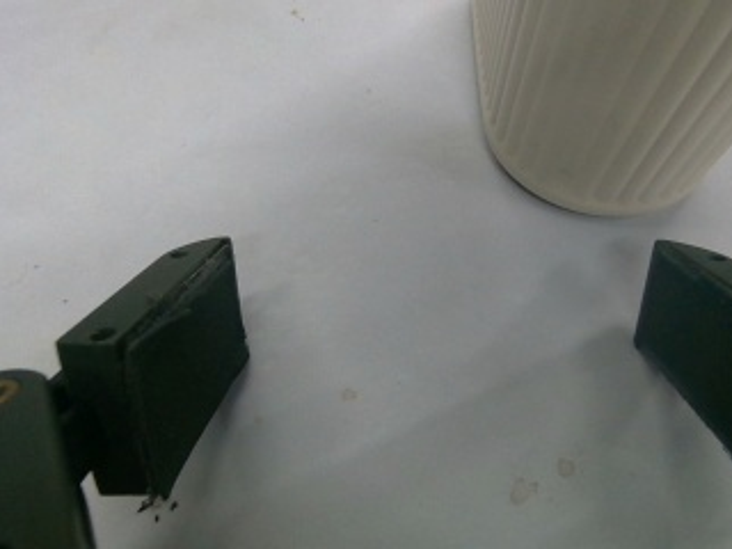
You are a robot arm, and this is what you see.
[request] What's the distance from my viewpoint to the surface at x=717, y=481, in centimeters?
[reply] 8.7 cm.
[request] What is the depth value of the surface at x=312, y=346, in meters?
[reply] 0.103 m.
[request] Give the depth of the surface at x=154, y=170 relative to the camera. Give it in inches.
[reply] 4.9 in.
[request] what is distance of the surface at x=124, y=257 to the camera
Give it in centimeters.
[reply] 11.5 cm.
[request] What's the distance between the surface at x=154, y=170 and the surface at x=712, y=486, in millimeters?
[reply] 138 mm.
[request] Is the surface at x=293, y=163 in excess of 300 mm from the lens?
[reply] No.
